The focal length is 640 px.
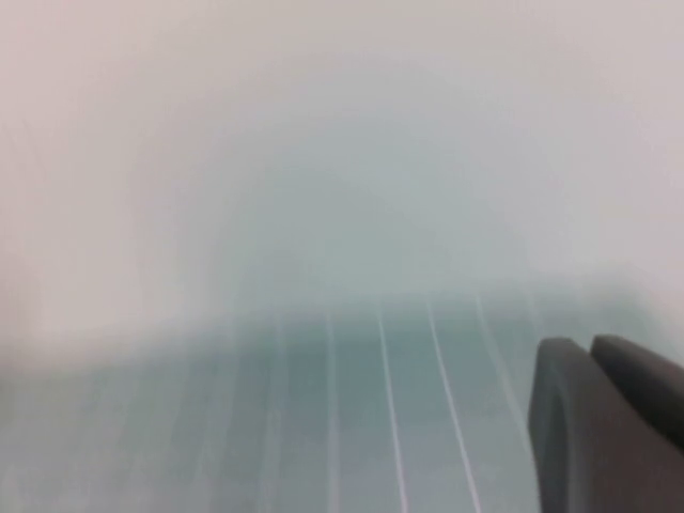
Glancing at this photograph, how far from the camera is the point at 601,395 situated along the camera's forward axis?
0.084 meters

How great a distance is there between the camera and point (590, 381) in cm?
9.0

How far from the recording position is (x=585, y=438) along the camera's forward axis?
0.070 m

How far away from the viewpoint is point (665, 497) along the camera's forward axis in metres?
0.050

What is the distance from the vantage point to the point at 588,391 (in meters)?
0.086

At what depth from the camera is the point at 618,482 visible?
0.178 feet

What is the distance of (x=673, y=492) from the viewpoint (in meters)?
0.052

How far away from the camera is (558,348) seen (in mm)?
107

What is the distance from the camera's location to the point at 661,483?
5.4 centimetres
